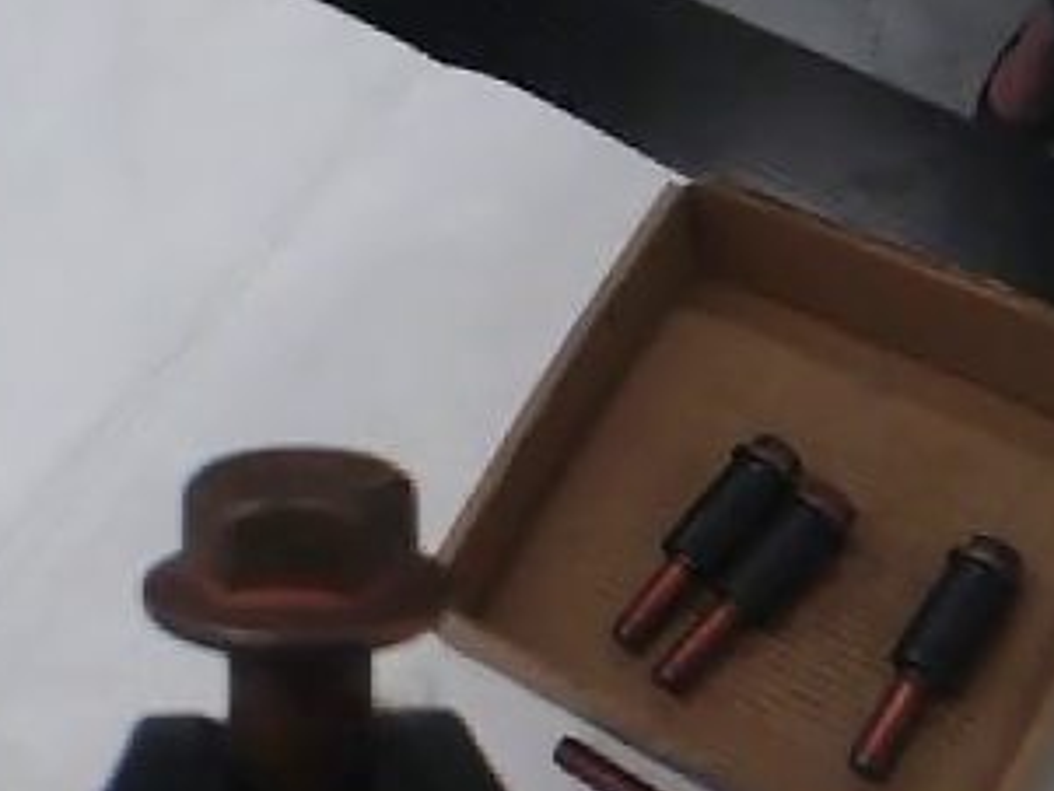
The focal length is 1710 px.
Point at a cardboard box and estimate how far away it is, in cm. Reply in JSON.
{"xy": [968, 411], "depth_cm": 50.5}
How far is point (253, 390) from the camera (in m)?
0.549
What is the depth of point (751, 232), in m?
0.519
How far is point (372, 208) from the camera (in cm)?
57.4
